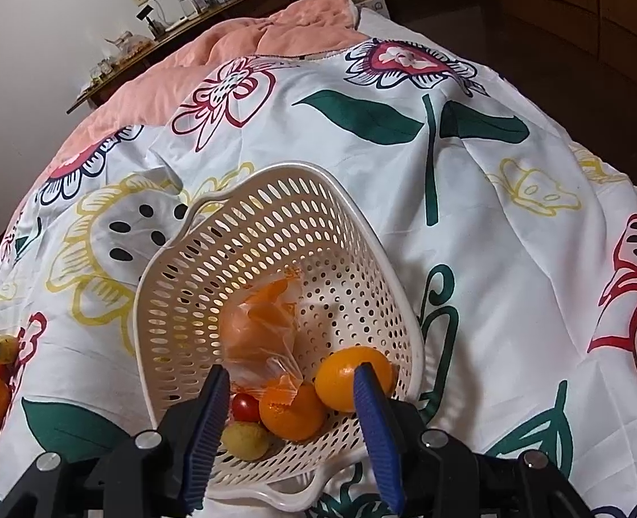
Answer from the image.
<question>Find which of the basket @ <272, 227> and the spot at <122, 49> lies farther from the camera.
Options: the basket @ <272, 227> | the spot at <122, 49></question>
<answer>the spot at <122, 49></answer>
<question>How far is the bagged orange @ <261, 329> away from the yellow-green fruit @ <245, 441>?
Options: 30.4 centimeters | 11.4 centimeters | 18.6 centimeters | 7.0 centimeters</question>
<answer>7.0 centimeters</answer>
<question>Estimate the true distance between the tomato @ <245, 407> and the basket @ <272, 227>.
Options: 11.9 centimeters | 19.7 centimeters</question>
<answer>11.9 centimeters</answer>
